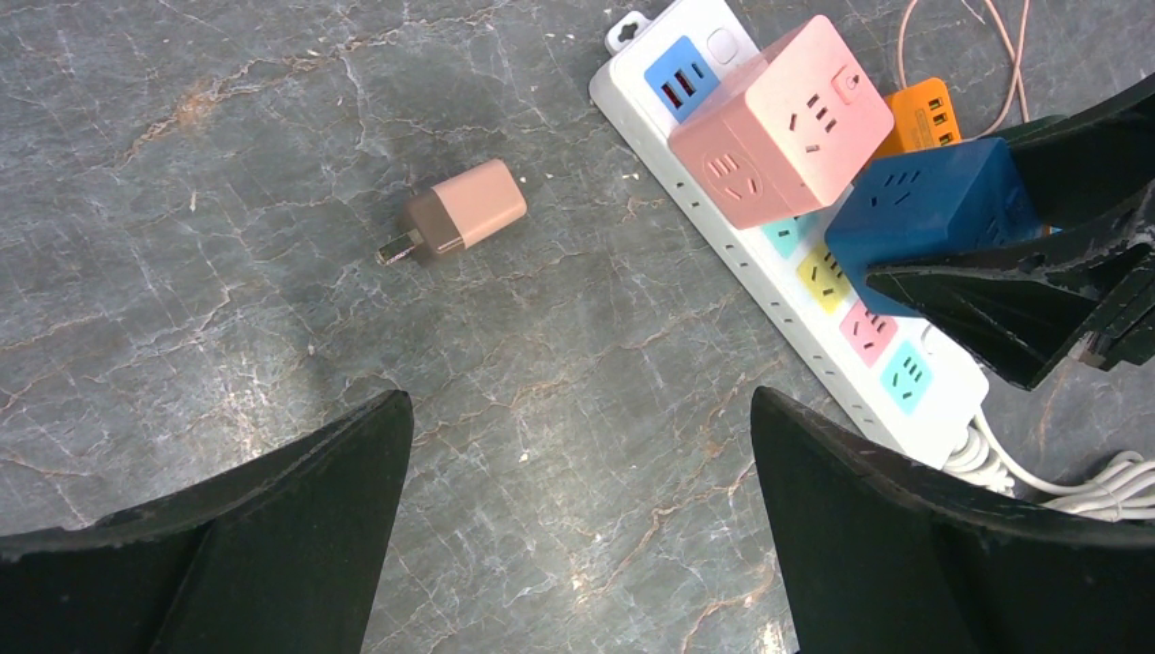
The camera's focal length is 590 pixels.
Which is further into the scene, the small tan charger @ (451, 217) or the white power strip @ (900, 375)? The white power strip, I'd say.
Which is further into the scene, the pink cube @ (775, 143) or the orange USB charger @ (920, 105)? The orange USB charger, I'd say.
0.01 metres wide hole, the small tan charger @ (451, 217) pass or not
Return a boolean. false
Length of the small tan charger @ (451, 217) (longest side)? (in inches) My estimate is 2.4 inches.
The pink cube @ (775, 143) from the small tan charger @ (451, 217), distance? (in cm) Estimated: 12.9 centimetres.
